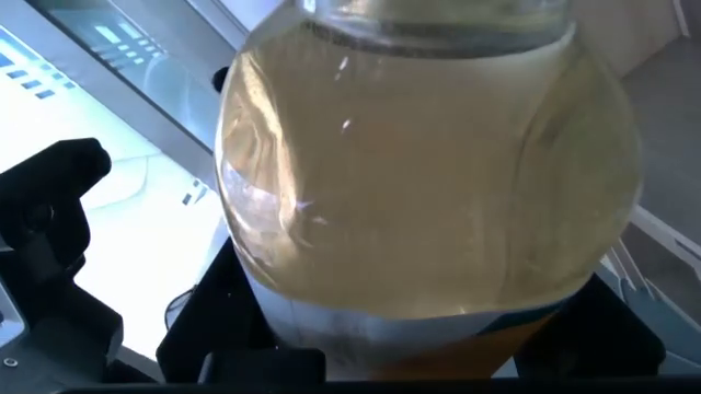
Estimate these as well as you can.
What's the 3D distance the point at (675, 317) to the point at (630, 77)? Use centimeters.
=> approx 60.6 cm
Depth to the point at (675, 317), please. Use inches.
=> Roughly 33.8 in from the viewpoint.
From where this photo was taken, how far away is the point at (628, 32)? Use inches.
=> Close to 27.0 in.
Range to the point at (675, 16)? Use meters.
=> It's roughly 0.662 m from the lens.
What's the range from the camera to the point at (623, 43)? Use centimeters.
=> Estimated at 69.4 cm.
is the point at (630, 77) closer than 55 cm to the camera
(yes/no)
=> no
